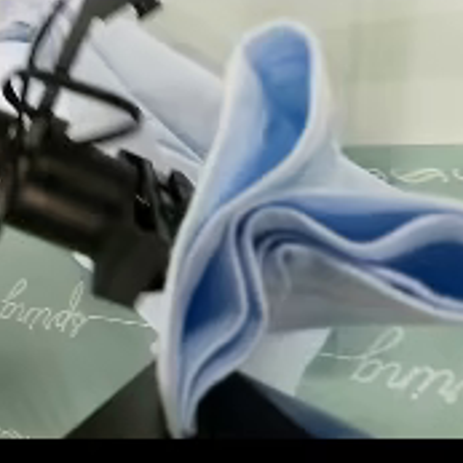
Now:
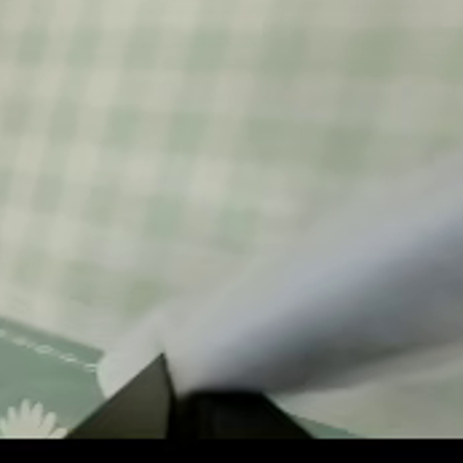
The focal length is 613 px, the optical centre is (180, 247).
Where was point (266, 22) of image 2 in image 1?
out of view
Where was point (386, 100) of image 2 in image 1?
out of view
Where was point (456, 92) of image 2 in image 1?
out of view
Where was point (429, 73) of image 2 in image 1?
out of view
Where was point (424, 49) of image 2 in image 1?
out of view
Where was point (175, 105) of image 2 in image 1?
out of view
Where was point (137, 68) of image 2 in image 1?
out of view
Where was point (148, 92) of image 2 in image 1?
out of view
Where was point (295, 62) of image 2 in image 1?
out of view
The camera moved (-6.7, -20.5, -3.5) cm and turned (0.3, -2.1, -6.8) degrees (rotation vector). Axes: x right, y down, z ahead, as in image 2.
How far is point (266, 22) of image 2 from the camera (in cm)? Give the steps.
Match in image 1: out of view, so can't triangulate
Depth by eye ≈ 55.1 cm
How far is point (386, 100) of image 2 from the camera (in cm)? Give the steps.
Match in image 1: out of view, so can't triangulate
Depth by eye ≈ 48.4 cm
